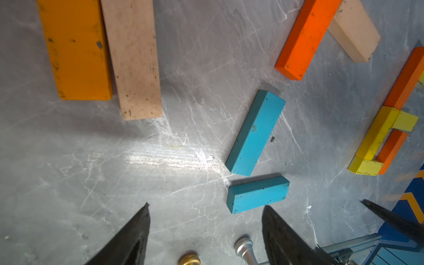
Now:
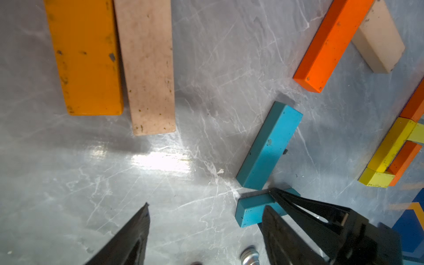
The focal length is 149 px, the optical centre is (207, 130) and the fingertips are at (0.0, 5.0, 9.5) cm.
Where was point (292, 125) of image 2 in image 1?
[276, 111]
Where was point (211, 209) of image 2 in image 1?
[203, 196]
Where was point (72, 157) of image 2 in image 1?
[66, 142]
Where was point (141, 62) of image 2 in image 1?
[127, 49]
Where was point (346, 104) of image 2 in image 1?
[329, 93]
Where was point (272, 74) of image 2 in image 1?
[254, 63]
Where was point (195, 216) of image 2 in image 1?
[187, 203]
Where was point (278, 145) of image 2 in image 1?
[264, 131]
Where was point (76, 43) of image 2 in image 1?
[66, 31]
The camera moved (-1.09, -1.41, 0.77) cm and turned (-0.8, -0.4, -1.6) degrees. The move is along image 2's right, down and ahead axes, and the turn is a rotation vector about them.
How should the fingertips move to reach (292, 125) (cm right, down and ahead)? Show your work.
Same point in image 1: (276, 111)
Lens distortion: small
Without the rotation = (276, 111) rotated by (0.8, 0.4, 1.6) degrees = (278, 111)
Parallax in x = 278 − 292 = -14 px
Pixels from centre = 278 − 207 = 71 px
Depth = (focal length × move right − pixels from centre × move ahead) ÷ parallax = (149 × (-1.09) − 71 × 0.77) ÷ (-14) = (-162.41 − 54.67) ÷ (-14) = -217.08 ÷ (-14) = 15.5 cm
Right of the camera = (x − centre x) × depth ÷ focal length = (292 − 207) × 15.5 ÷ 149 = 8.8 cm
Down from the camera = (y − centre y) × depth ÷ focal length = (125 − 130) × 15.5 ÷ 149 = -0.5 cm
Offset = (right, down, depth) − fingertips = (8.8, -0.5, 15.5) − (0.0, 5.0, 9.5) = (8.8, -5.5, 6.0) cm
Would closing now pinch that exact spot? no
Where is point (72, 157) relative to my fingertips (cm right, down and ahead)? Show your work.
Same point in image 1: (66, 142)
Lens distortion: small
Without the rotation = (66, 142) rotated by (0.8, 0.4, 1.6) degrees = (68, 136)
Parallax in y = 136 − 157 = -21 px
Pixels from centre = 136 − 130 = 6 px
Depth = (focal length × move down − pixels from centre × move ahead) ÷ parallax = (149 × (-1.41) − 6 × 0.77) ÷ (-21) = (-210.09 − 4.62) ÷ (-21) = -214.71 ÷ (-21) = 10.2 cm
Right of the camera = (x − centre x) × depth ÷ focal length = (72 − 207) × 10.2 ÷ 149 = -9.2 cm
Down from the camera = (y − centre y) × depth ÷ focal length = (157 − 130) × 10.2 ÷ 149 = 1.8 cm
Offset = (right, down, depth) − fingertips = (-9.2, 1.8, 10.2) − (0.0, 5.0, 9.5) = (-9.2, -3.2, 0.7) cm
Would closing now pinch that exact spot? no
